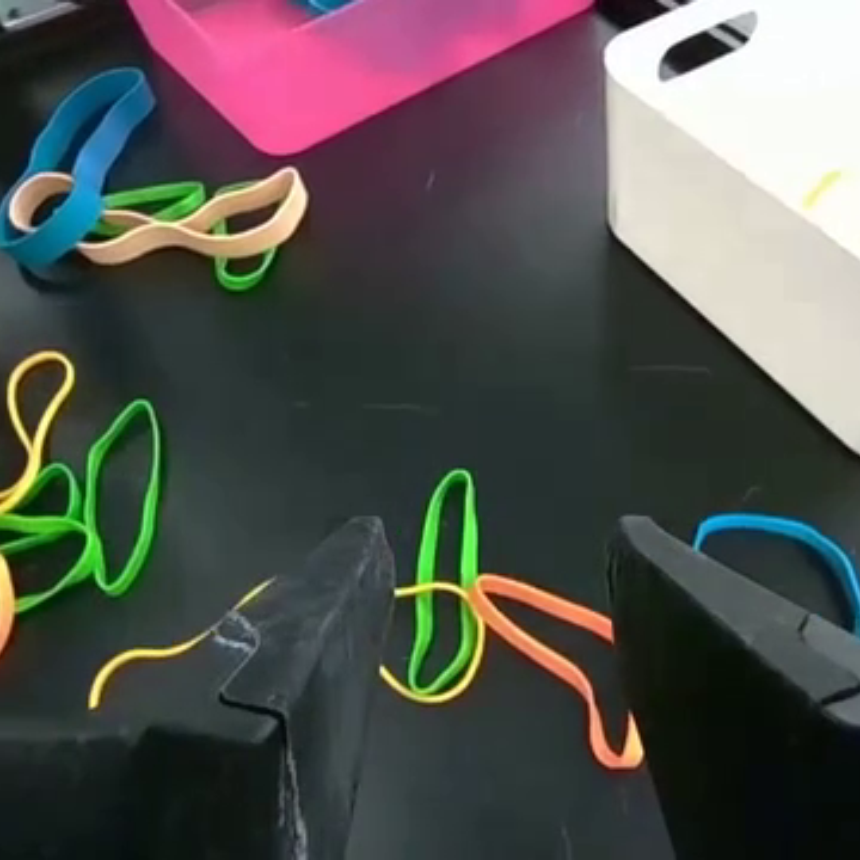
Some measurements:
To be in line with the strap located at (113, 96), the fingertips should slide 0.195 m left.
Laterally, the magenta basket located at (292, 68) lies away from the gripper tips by 0.080 m left.
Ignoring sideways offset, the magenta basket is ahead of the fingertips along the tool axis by 0.309 m.
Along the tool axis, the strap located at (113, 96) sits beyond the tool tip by 0.382 m.
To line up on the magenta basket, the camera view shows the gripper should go up.
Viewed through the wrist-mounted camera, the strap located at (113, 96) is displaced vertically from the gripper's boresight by 0.075 m up.
